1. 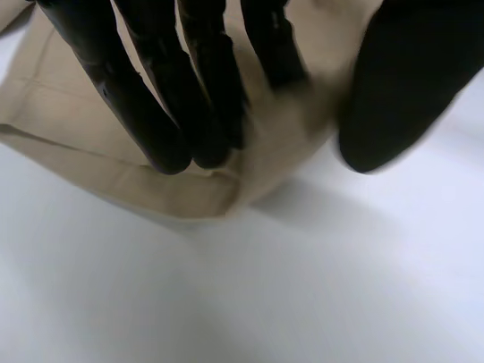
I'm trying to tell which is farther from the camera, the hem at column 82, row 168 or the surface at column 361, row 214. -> the hem at column 82, row 168
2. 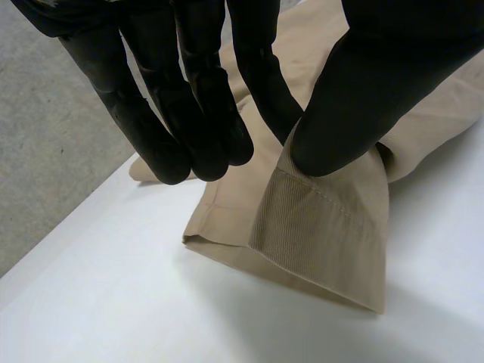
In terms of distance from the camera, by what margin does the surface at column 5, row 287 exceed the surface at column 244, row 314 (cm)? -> ~29 cm
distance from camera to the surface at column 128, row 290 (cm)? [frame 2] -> ~28 cm
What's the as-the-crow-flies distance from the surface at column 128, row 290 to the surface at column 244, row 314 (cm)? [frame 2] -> ~14 cm
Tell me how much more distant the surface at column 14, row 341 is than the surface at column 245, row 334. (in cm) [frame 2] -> ~15 cm
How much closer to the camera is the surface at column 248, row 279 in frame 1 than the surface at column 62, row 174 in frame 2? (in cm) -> 38 cm
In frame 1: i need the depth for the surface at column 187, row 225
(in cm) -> ~21 cm
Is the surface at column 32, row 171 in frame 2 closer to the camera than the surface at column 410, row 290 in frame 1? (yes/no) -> no
